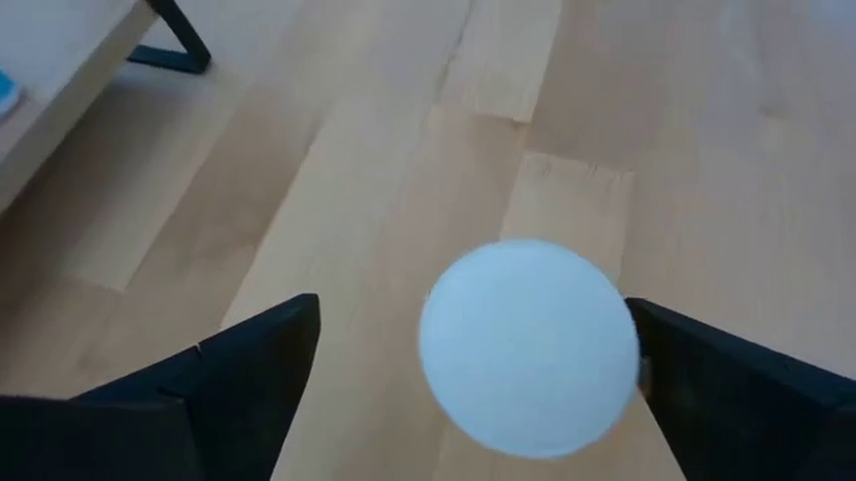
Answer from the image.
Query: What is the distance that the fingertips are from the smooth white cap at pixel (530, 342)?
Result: 24 millimeters
